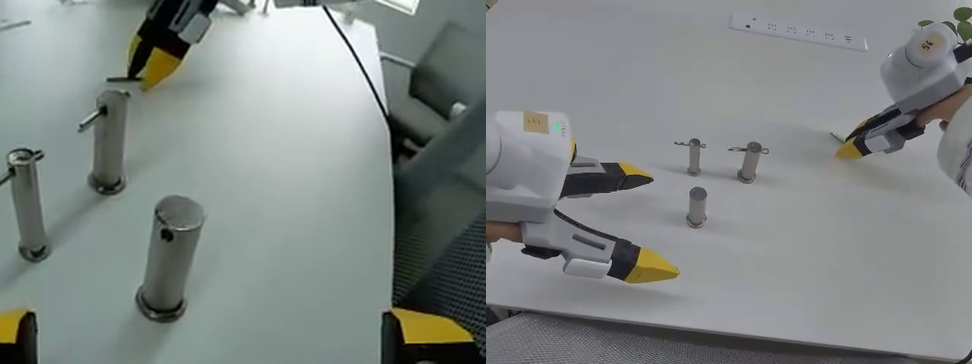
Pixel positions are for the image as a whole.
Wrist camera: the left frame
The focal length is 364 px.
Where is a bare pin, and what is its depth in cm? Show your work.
Pixel: (171, 256)
Edges: (147, 253), (191, 262)
Apparent size = sqrt((191 - 147)^2 + (262 - 253)^2) = 45 px
True size: about 1.9 cm
Distance from the camera = focal length * true size / apparent size = 364 * 1.9 / 45 = 15.4 cm
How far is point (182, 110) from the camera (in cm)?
35.8
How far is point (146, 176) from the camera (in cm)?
25.9
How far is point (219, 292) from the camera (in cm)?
18.8
